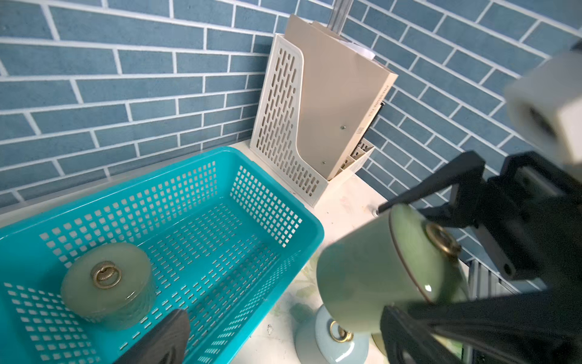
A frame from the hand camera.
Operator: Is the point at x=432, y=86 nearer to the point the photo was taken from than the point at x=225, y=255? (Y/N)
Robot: N
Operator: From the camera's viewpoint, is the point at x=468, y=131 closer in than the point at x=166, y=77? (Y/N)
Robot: N
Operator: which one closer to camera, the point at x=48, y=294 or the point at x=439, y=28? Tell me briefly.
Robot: The point at x=48, y=294, it seems.
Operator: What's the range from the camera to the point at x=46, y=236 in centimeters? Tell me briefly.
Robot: 24.4 centimeters or so.
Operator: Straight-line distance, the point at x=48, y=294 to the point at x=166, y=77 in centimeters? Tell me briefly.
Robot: I get 36.1 centimeters.
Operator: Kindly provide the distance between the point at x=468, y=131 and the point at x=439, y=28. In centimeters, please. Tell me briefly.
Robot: My estimate is 25.0 centimeters.
